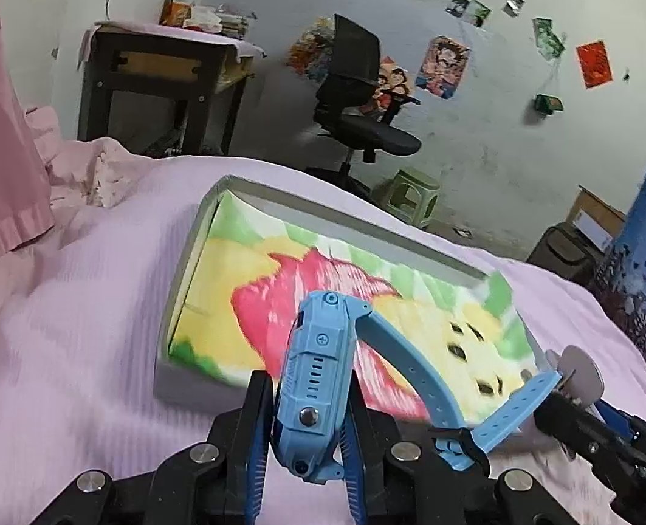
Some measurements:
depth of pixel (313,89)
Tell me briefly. Somewhere near 1.95 m.
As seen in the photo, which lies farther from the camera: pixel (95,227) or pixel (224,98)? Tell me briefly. My answer is pixel (224,98).
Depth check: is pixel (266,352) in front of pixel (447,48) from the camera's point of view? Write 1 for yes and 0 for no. 1
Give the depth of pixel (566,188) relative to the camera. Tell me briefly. Somewhere near 2.36 m.
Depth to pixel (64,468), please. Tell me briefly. Around 0.12 m.
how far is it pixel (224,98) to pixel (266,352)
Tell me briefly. Somewhere around 1.98 m.
